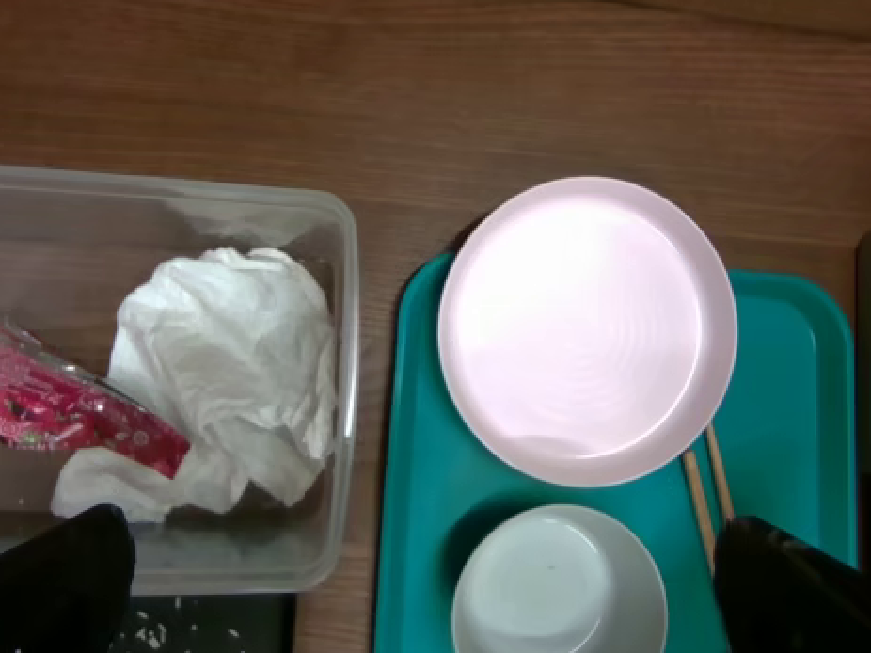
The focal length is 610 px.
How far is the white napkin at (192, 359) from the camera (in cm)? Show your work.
Actual span ≈ 13.8 cm
Opposite edges: (192, 260), (192, 503)
Span in pixels = 503 - 260 = 243 px
Distance = focal length × actual span / span in pixels = 610 × 13.8 / 243 = 34.6 cm
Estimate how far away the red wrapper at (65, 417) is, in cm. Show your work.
Actual span ≈ 4.6 cm
Opposite edges: (45, 450), (91, 375)
Span in pixels = √((91 - 45)² + (450 - 375)²) = 88 px
Distance = focal length × actual span / span in pixels = 610 × 4.6 / 88 = 31.9 cm
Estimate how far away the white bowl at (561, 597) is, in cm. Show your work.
Actual span ≈ 11.3 cm
Opposite edges: (459, 582), (661, 582)
Span in pixels = 661 - 459 = 202 px
Distance = focal length × actual span / span in pixels = 610 × 11.3 / 202 = 34.1 cm
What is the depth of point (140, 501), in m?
0.336
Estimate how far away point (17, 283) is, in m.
0.362
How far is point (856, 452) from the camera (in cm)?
41.2
